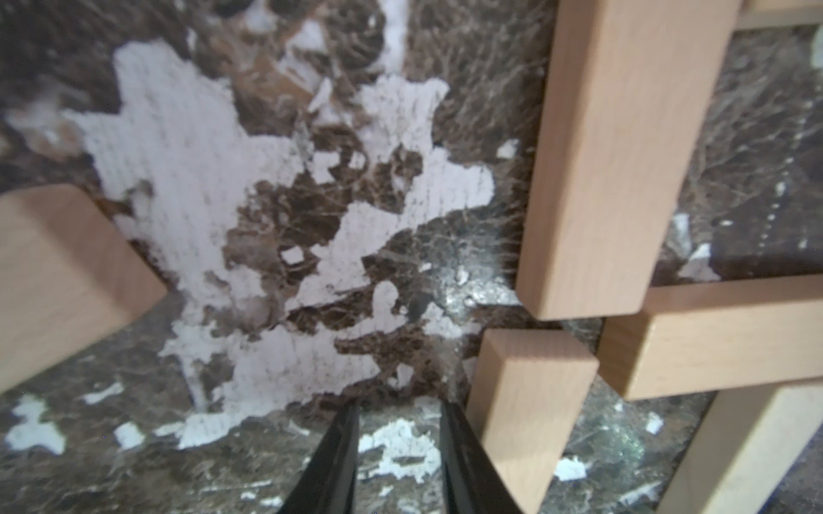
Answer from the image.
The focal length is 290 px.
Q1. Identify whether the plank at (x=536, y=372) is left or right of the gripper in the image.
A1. Right.

